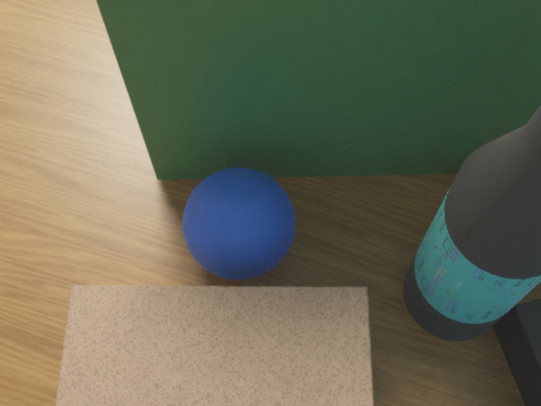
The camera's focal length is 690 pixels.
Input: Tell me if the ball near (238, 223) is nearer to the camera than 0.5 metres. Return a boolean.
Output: true
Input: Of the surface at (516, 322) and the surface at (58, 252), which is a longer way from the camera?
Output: the surface at (58, 252)
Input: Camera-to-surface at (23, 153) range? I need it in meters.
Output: 0.470 metres
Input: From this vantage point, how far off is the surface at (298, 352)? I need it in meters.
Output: 0.346 metres
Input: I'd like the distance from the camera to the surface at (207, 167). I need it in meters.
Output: 0.447 metres
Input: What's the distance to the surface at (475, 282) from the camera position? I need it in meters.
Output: 0.326 metres
